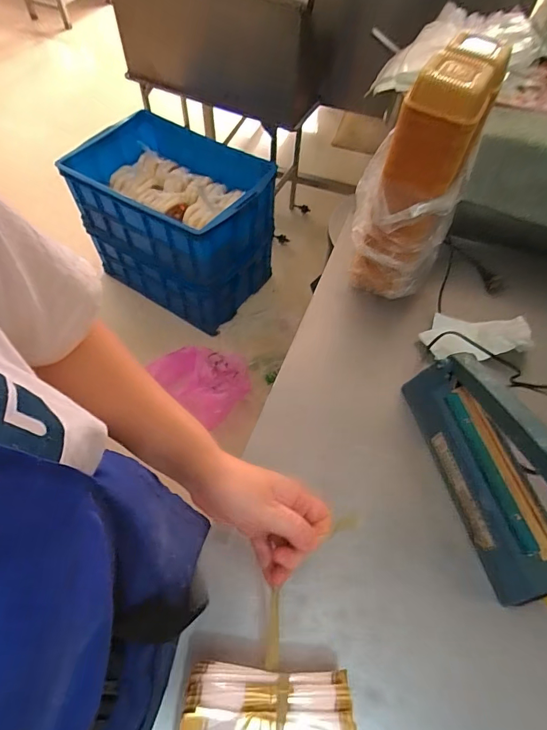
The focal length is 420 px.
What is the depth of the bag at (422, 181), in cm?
62.8
